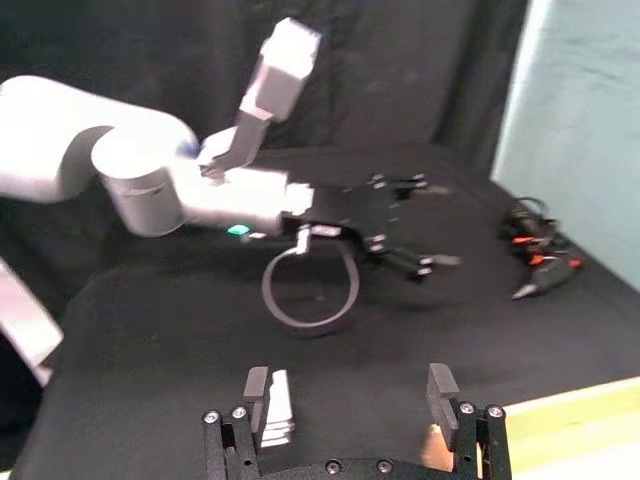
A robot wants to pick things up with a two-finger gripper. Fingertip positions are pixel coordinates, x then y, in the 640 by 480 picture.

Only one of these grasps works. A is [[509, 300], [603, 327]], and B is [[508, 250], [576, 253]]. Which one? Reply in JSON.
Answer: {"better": "B", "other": "slips"}

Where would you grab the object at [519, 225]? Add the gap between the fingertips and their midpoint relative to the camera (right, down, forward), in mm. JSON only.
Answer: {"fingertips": [[503, 244], [582, 256]], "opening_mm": 90, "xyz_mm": [266, 11, 467]}

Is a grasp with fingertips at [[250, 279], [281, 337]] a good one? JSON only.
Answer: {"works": false, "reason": "slips"}

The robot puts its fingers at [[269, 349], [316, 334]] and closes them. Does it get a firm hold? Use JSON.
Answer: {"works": false, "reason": "misses"}

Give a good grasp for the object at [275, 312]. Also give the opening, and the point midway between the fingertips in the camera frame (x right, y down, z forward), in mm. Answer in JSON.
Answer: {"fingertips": [[258, 277], [291, 334]], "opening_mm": 89, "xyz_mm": [-46, 63, 398]}

